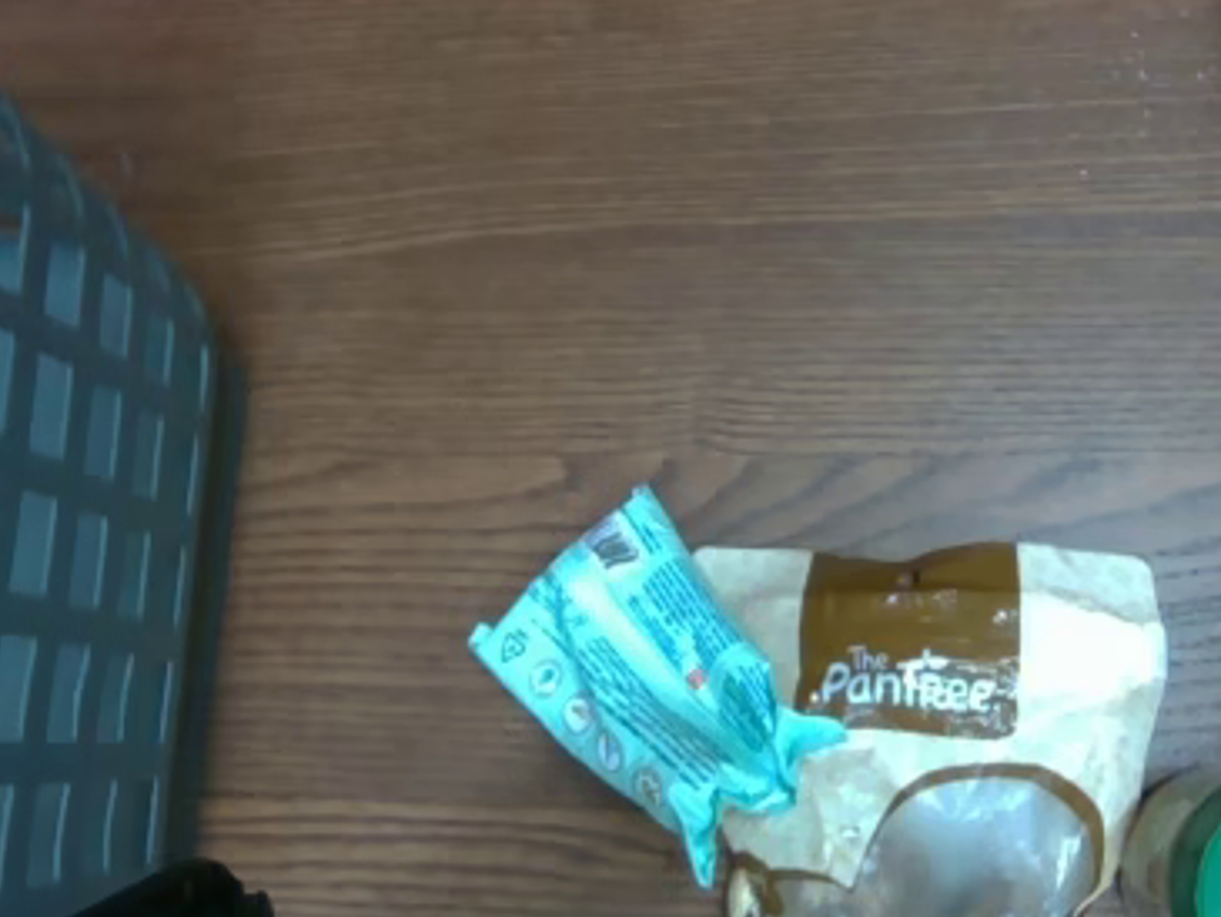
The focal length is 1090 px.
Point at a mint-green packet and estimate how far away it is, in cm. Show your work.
Pixel: (617, 647)
Edges: (585, 765), (733, 629)
Size in pixels = √((733 - 585)² + (765 - 629)²) = 201 px
Physical size ≈ 6.1 cm
Depth = focal length × physical size / size in pixels = 1090 × 6.1 / 201 = 33.1 cm
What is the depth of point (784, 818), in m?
0.331
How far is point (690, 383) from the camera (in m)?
0.392
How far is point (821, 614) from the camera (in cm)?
35.2
